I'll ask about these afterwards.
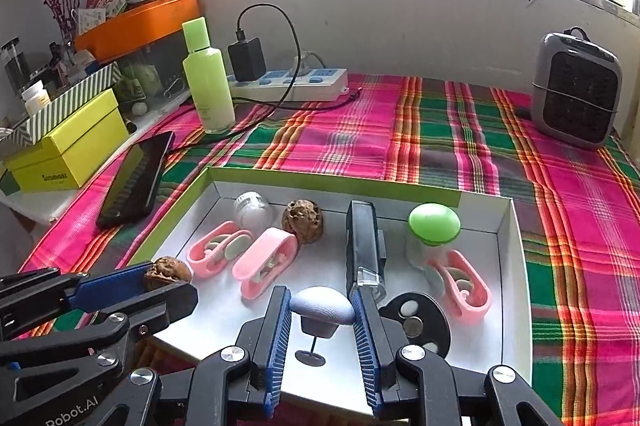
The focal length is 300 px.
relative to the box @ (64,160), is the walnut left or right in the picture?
Right.
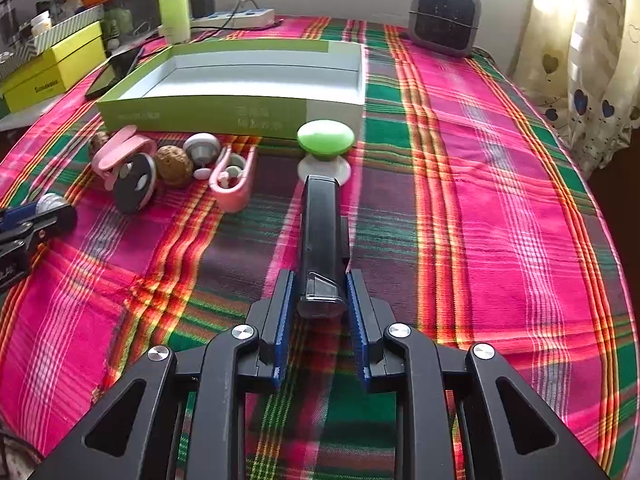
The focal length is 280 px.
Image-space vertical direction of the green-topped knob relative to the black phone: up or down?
Down.
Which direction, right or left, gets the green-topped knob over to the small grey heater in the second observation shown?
Right.
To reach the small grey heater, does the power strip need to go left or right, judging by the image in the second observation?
Right.
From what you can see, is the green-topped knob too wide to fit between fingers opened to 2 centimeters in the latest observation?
Yes.
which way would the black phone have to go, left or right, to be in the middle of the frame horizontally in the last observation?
Right.
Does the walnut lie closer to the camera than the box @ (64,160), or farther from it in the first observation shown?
Closer.
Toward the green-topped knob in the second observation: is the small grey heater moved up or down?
Down.
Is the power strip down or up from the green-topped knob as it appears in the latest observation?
Up.
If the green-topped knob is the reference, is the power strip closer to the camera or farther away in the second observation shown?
Farther.
